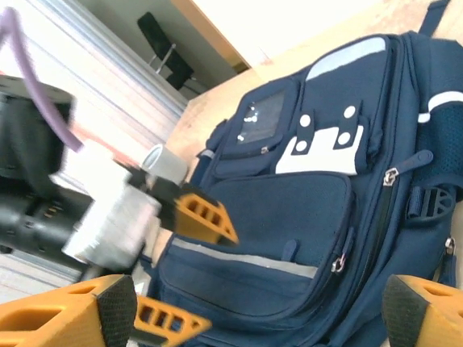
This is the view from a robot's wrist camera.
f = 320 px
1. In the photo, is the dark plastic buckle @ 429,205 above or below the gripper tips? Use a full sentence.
In the photo, the dark plastic buckle @ 429,205 is above the gripper tips.
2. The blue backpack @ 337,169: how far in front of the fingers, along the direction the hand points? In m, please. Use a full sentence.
Moving straight along its axis, the tool tip reaches the level of the blue backpack @ 337,169 after 0.195 m.
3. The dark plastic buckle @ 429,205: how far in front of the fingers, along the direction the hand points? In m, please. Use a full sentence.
Moving straight along its axis, the tool tip reaches the level of the dark plastic buckle @ 429,205 after 0.128 m.
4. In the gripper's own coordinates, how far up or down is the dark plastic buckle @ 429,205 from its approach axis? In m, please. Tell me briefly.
You'd move 0.046 m down.
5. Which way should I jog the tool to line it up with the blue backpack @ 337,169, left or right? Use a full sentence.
To bring the tool in line with the blue backpack @ 337,169, nudge it right.
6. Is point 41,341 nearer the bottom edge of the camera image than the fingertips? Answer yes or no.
Yes.
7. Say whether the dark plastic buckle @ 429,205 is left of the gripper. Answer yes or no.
No.
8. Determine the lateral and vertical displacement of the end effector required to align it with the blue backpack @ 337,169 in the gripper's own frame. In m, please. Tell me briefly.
It's 0.070 m right and 0.048 m down.
